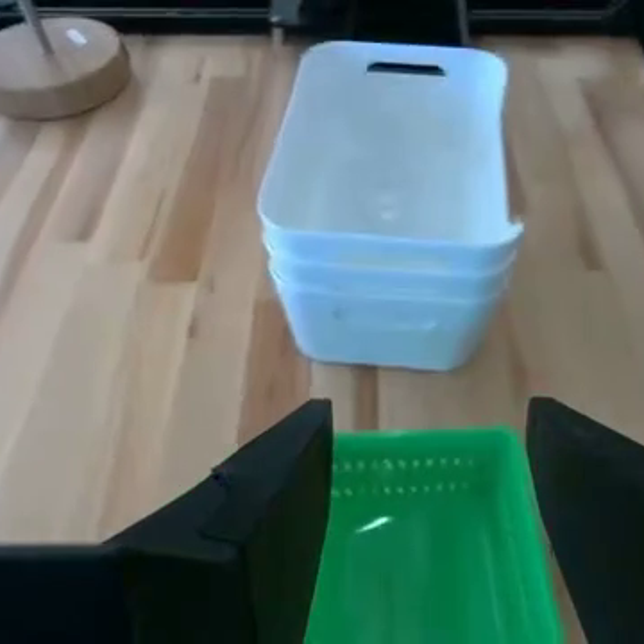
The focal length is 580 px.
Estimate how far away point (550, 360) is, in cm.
39.3
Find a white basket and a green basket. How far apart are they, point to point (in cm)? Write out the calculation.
White basket: pixel (355, 330), depth ≈ 34.9 cm
Green basket: pixel (435, 578), depth ≈ 30.2 cm
Difference in the image plane ≈ 13.7 cm
Depth difference = 34.9 − 30.2 = 4.7 cm
Total distance = √(difference in the image plane² + depth difference²) = √(13.7² + 4.7²) = 14.5 cm
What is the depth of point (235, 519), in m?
0.062
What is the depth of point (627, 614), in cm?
7.2
